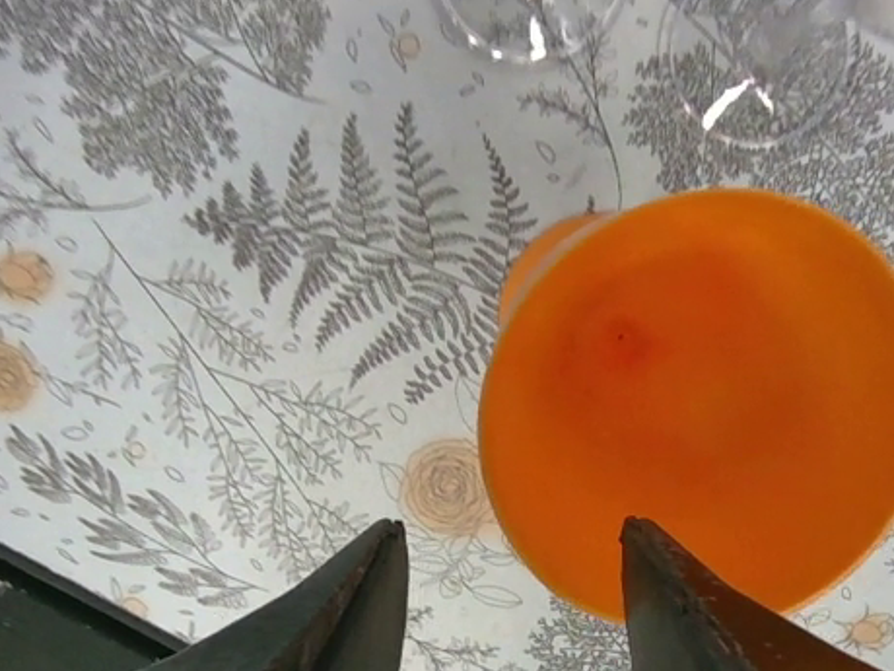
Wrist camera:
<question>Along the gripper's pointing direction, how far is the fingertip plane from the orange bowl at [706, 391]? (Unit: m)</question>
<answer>Roughly 0.057 m.</answer>
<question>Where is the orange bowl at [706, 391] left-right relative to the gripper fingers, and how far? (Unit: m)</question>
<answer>0.047 m to the right.</answer>
